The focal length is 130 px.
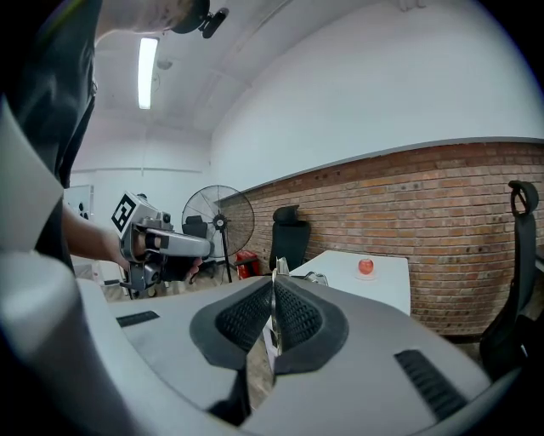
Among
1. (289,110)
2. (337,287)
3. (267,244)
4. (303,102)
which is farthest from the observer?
(267,244)

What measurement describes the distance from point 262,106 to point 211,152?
203.7cm

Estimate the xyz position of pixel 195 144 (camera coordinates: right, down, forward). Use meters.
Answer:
(-1.869, -1.778, 2.647)

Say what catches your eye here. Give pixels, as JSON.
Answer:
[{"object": "blade", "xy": [275, 275]}, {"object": "brick wall", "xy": [407, 204]}]

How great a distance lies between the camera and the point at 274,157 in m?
1.250

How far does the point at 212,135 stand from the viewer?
109.38 inches

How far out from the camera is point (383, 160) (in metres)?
0.674

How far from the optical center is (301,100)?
3.061ft

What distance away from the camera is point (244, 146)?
1.666 m

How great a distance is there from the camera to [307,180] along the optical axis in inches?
45.73

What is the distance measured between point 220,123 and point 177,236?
10.420 feet

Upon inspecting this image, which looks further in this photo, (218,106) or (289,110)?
(218,106)

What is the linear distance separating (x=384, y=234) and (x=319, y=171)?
28.35 inches

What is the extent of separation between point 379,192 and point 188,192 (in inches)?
129.19

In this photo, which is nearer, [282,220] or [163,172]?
[282,220]

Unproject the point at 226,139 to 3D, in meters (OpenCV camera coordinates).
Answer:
(-0.850, -1.447, 2.118)

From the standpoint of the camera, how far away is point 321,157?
890 mm

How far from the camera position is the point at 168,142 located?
7.362ft
